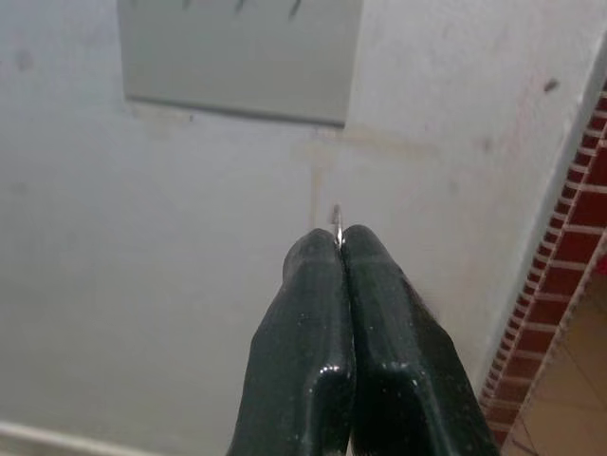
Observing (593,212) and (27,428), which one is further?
(27,428)

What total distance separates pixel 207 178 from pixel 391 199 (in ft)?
0.860

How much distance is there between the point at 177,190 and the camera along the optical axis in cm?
57.2

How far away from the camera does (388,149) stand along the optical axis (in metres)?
0.499

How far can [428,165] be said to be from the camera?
49.9cm

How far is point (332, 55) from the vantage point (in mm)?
465

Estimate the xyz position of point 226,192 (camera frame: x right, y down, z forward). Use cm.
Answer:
(-11.0, -4.4, 56.0)

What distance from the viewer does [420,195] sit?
515 millimetres

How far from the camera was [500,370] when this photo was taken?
1.908ft

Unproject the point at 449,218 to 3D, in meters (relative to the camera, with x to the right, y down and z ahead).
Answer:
(0.200, -0.005, 0.522)

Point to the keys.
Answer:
(336, 218)

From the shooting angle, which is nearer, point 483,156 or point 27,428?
point 483,156

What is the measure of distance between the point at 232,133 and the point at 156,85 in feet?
0.388

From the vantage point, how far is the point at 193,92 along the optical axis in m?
0.510

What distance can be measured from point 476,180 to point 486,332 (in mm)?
243

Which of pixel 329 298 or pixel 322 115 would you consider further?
pixel 322 115

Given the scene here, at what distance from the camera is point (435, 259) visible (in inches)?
21.54

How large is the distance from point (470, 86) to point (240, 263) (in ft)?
1.314
